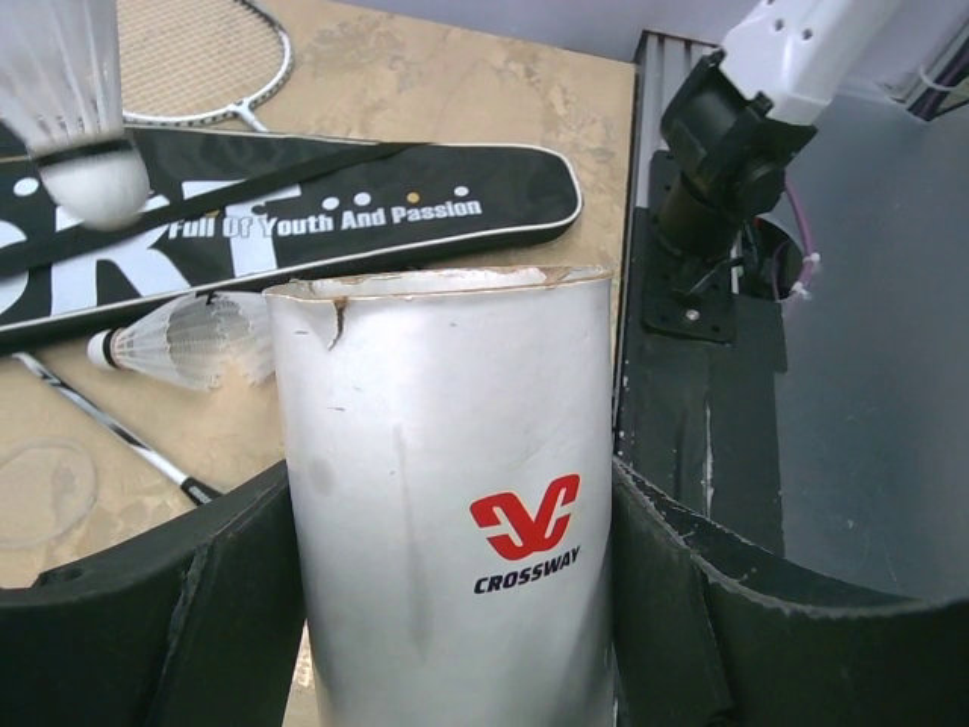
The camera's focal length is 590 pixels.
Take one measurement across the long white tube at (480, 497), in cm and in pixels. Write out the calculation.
True span ≈ 5.7 cm
Opposite edges: (293, 499), (610, 497)
Span in pixels = sqrt((610 - 293)^2 + (499 - 497)^2) = 317 px
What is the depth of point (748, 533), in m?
0.377
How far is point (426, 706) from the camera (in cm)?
9.5
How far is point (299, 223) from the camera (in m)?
0.437
